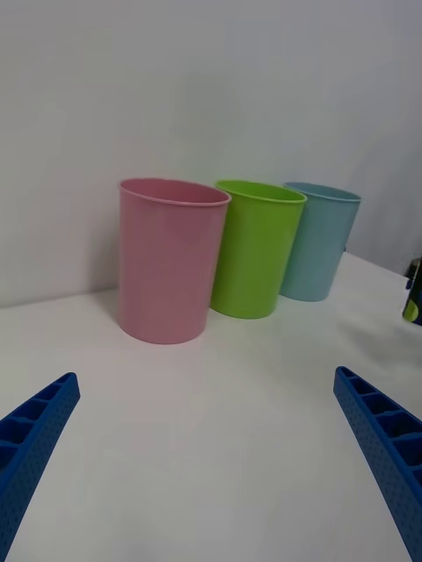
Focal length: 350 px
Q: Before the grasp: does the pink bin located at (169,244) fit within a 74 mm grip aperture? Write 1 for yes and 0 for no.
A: 0
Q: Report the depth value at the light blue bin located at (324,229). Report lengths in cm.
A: 63.1 cm
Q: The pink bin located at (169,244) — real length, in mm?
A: 257 mm
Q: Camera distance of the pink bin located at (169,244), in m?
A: 0.437 m
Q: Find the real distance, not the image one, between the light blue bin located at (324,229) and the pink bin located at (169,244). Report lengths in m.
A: 0.330 m
